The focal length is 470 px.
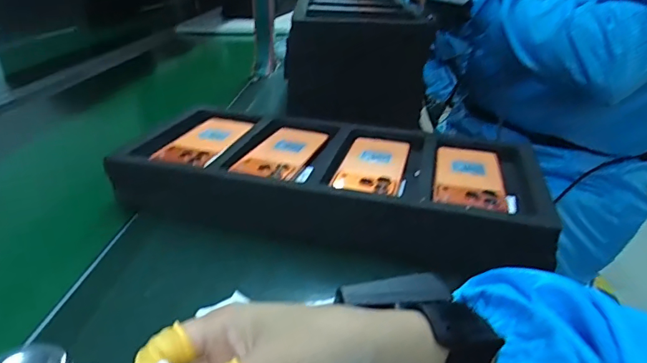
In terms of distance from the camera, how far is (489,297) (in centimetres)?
24.5

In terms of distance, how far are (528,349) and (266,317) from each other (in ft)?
0.416

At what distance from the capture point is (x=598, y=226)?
81.6cm

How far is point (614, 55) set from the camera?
634 millimetres

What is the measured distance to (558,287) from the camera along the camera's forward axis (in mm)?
243

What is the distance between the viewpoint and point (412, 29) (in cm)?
71.0

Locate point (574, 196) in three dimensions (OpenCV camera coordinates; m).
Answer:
(0.431, 0.025, 0.819)

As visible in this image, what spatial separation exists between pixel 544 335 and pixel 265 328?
13.2 cm

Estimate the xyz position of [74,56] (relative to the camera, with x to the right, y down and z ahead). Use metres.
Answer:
(-1.218, -0.612, 2.260)

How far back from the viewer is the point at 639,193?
2.777 ft

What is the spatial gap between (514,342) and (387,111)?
1.918ft

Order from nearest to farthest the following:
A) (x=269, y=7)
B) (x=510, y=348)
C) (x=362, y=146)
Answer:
(x=510, y=348) < (x=362, y=146) < (x=269, y=7)

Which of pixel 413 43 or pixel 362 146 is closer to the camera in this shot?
pixel 362 146

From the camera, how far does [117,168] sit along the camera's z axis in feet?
1.758

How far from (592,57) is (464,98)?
40.0 cm

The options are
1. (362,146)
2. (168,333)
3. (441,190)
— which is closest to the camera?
(168,333)

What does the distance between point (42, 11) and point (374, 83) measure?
6.707 ft

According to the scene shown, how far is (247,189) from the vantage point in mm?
482

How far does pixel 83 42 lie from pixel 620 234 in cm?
234.0

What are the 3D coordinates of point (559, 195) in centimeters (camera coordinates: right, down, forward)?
(40.6, 2.4, 82.2)

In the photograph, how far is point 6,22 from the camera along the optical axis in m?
2.110

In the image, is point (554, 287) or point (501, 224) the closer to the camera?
point (554, 287)

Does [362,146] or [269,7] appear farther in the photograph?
[269,7]
